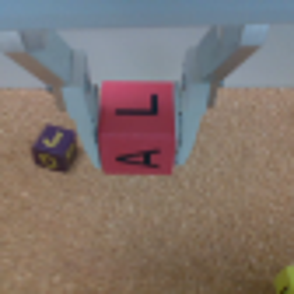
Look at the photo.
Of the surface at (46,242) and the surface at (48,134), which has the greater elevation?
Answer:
the surface at (48,134)
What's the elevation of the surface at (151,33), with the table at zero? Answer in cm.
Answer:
around 4 cm
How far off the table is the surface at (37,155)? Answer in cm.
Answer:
around 2 cm
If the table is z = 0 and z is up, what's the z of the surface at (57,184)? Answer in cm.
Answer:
around 0 cm
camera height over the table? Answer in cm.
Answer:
around 34 cm
